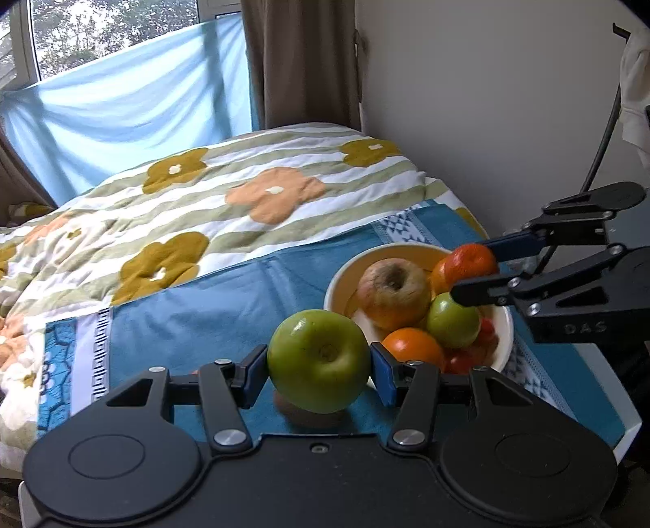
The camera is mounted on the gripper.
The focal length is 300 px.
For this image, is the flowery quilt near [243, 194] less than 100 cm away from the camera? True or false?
true
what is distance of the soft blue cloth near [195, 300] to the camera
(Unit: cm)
35.7 cm
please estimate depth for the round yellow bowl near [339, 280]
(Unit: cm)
32.7 cm
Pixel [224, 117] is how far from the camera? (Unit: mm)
1351 mm
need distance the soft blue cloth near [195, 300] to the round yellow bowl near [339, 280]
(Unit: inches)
7.1 in
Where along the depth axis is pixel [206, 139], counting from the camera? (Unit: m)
1.378 m
